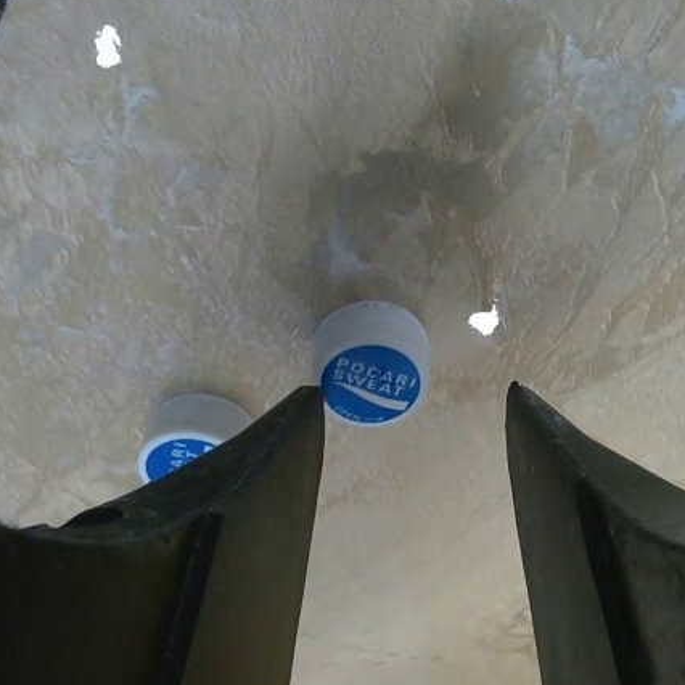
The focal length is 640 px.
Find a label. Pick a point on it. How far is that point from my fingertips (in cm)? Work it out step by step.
Where the fingertips would meet: pixel (412, 397), depth: about 14.9 cm
Label: pixel (370, 383), depth: about 15.2 cm
Ahead = object depth - fingertip depth = 15.2 - 14.9 = 0.3 cm
Right of the fingertips: about -1.0 cm
Down from the fingertips: about -0.3 cm
Distance = sqrt(ahead^2 + right^2 + down^2) = sqrt(0.3^2 + (-1.0)^2 + (-0.3)^2) = 1.1 cm
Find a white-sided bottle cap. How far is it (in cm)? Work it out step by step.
Position in the image: (370, 344)
Edges: (371, 301), (371, 425)
Span in pixels = 425 - 301 = 124 px
Actual span: about 3.1 cm
Distance = focal length * actual span / span in pixels = 640 * 3.1 / 124 = 16.0 cm
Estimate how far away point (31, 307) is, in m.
0.154
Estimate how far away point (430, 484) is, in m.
0.198
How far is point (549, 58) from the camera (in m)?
0.129
